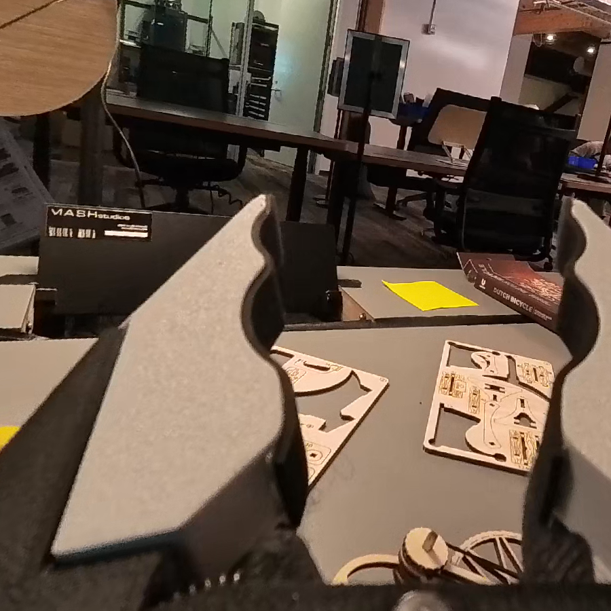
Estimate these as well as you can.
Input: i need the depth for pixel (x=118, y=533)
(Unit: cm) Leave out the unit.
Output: 7.0
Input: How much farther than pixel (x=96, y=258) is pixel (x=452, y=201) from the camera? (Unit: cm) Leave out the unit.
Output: 208.0
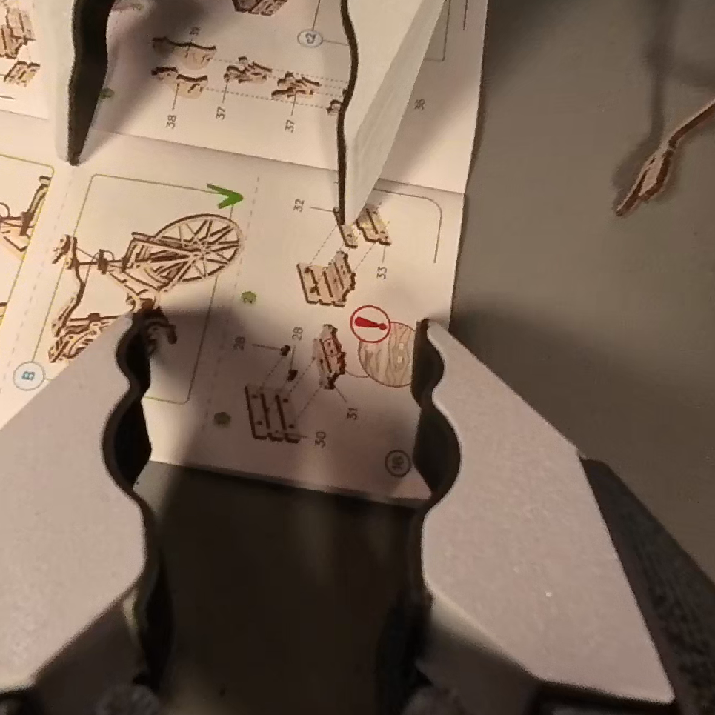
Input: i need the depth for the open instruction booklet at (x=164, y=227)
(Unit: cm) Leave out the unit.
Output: 15.7
